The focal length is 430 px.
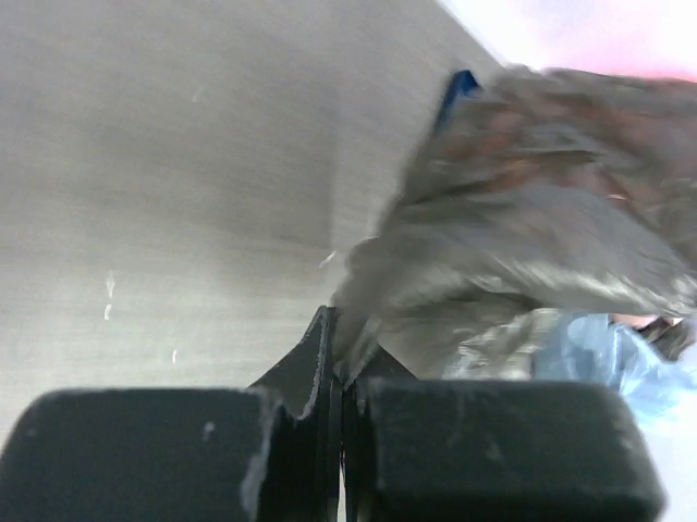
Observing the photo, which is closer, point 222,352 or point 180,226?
point 180,226

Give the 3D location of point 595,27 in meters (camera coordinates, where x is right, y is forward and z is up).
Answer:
(0.329, 0.567, 0.316)

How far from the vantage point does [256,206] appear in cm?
33.8

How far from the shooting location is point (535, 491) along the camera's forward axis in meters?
0.029

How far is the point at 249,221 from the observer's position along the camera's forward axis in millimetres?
335

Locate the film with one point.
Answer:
(524, 218)

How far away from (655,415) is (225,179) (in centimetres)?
69.8

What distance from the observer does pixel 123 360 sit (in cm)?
27.2

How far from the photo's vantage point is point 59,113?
240 millimetres

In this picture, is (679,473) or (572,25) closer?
(572,25)

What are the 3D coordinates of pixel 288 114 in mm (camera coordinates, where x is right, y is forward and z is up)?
(-51, 355, 124)

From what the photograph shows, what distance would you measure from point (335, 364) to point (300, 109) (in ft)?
1.029

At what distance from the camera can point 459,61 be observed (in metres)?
0.540

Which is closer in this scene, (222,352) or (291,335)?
(222,352)

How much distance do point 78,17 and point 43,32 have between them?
0.074 feet

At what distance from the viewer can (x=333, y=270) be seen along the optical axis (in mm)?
402

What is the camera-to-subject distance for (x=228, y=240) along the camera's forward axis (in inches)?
12.66

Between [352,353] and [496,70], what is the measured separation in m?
0.632
